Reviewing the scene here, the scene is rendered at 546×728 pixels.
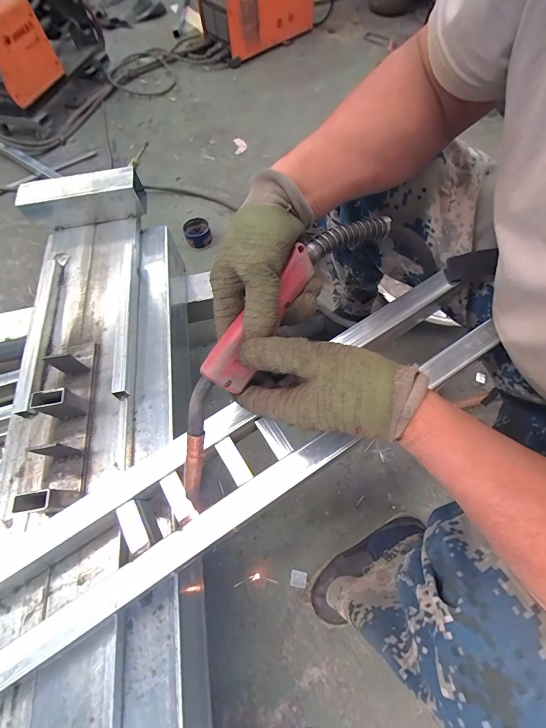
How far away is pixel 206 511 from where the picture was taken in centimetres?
31.7

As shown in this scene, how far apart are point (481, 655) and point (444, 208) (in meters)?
0.422

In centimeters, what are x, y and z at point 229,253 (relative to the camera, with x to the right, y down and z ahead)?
(-3.8, -9.6, 27.5)

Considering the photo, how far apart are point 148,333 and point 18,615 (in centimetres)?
36.7

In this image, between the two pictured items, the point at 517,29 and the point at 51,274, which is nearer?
the point at 517,29

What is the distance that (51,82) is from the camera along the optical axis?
106.8cm

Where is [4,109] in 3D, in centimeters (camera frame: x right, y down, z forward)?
(-88.0, -83.4, 104.0)

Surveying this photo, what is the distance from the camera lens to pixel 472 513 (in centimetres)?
21.1

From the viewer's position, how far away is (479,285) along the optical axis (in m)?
0.415

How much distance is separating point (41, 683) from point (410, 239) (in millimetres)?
635

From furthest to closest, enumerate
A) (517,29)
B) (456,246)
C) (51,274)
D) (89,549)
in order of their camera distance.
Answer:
1. (51,274)
2. (456,246)
3. (89,549)
4. (517,29)

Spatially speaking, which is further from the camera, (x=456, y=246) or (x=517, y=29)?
(x=456, y=246)

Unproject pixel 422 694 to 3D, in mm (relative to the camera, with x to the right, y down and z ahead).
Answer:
(110, 243, 234)

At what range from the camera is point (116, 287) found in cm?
53.5

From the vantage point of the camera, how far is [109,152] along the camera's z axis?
3.736ft

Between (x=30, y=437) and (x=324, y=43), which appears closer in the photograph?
(x=30, y=437)

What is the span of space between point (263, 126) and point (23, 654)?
1421 millimetres

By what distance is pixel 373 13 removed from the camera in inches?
56.04

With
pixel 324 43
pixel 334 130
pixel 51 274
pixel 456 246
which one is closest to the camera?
pixel 334 130

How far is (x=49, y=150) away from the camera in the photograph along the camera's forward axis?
1074mm

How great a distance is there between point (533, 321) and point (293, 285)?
20.9cm

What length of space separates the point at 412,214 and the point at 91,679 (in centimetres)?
61.0

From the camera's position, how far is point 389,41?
1.380m
